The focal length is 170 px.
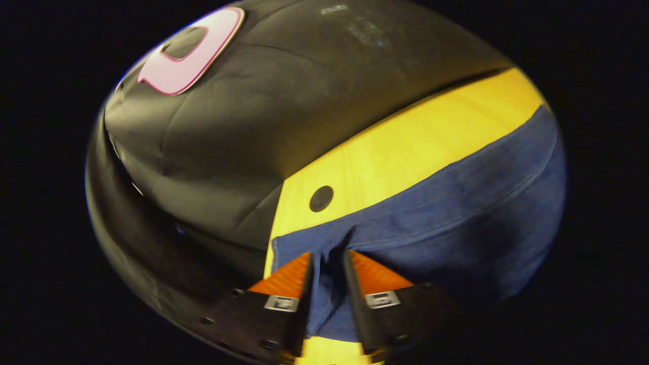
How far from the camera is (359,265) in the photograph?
10.1 centimetres

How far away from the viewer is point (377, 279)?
0.263 feet

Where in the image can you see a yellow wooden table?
(405,147)
